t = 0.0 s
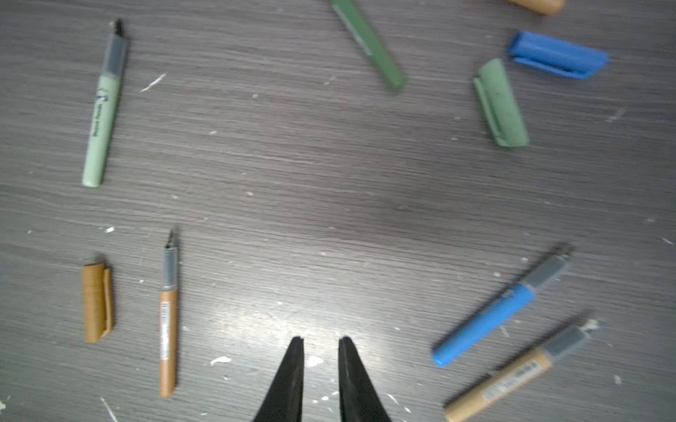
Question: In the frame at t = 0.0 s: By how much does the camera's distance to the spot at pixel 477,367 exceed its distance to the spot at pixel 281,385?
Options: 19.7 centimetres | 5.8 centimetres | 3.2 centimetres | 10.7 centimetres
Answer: 10.7 centimetres

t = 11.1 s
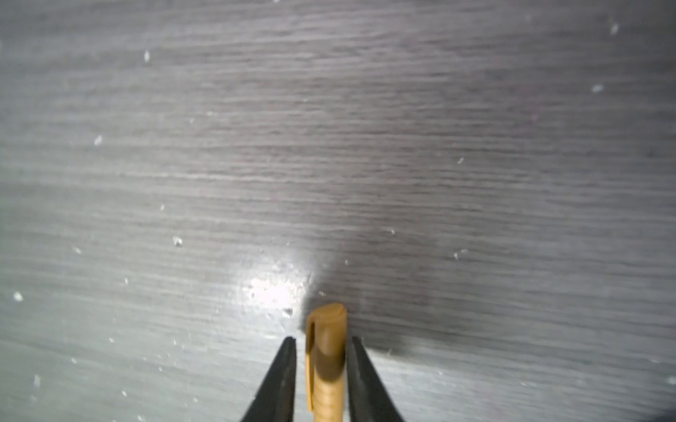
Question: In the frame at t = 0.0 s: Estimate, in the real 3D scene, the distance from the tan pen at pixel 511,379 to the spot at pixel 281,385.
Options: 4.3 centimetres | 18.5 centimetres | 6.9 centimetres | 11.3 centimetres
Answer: 18.5 centimetres

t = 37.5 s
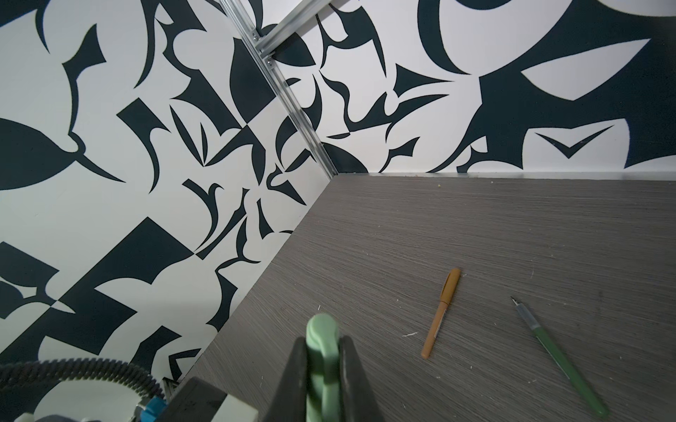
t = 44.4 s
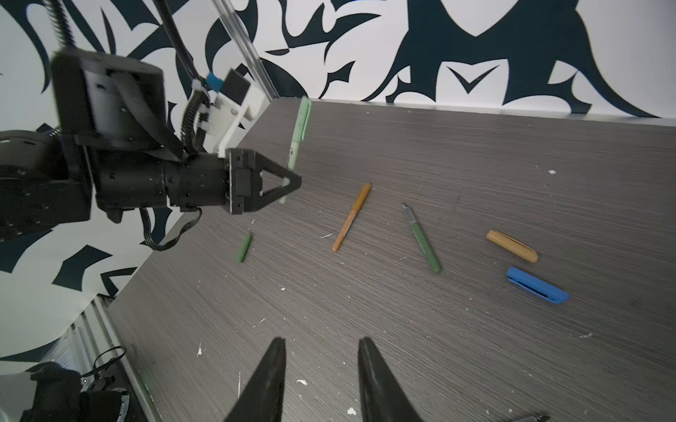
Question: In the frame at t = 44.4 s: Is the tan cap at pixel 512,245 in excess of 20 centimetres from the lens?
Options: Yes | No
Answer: Yes

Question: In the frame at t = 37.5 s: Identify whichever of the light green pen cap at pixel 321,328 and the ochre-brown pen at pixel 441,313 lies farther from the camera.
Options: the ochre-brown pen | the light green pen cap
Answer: the ochre-brown pen

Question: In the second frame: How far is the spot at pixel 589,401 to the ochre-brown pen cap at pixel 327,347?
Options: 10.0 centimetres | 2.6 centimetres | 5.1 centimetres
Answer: 10.0 centimetres

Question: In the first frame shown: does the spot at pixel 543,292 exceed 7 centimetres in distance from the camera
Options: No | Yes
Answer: Yes

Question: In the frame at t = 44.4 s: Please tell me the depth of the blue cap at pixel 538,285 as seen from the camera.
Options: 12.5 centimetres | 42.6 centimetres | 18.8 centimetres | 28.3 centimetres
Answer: 28.3 centimetres

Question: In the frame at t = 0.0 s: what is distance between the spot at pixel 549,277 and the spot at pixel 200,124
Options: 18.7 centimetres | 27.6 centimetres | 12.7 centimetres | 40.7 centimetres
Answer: 27.6 centimetres

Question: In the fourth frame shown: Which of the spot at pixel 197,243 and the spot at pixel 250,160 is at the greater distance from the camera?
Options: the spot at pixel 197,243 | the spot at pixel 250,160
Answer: the spot at pixel 197,243

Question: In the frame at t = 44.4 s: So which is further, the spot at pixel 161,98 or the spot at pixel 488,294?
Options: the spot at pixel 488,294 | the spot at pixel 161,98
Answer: the spot at pixel 488,294

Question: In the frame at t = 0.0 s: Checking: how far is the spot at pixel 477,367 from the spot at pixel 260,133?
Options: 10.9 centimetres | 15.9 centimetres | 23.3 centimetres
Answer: 23.3 centimetres

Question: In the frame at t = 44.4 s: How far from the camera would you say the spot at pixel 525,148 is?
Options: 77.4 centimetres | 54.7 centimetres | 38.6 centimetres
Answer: 38.6 centimetres

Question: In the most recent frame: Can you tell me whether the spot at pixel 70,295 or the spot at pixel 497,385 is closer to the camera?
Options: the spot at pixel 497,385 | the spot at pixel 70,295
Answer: the spot at pixel 497,385

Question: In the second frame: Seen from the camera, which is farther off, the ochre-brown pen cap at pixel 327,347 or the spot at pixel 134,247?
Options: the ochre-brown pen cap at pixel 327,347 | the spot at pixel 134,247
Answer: the spot at pixel 134,247

